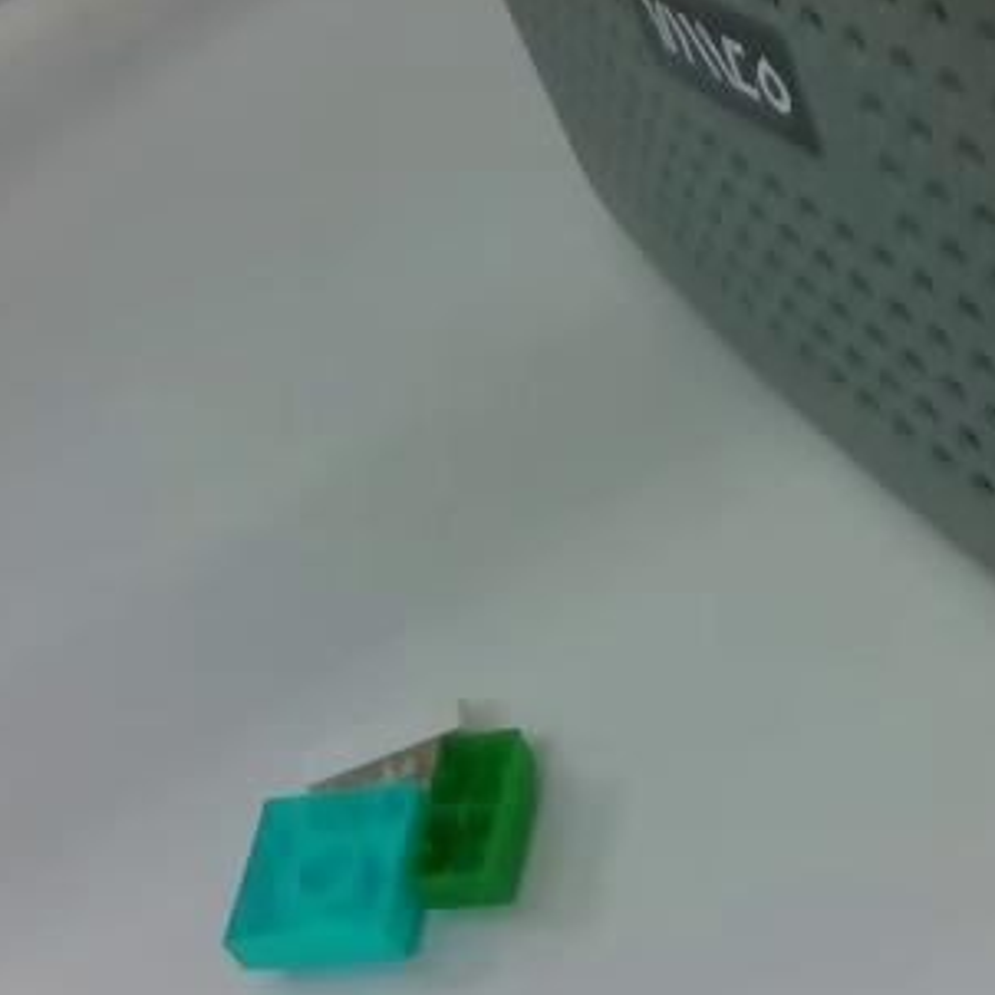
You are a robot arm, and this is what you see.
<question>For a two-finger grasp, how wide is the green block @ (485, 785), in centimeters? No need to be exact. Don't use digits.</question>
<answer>two centimetres</answer>
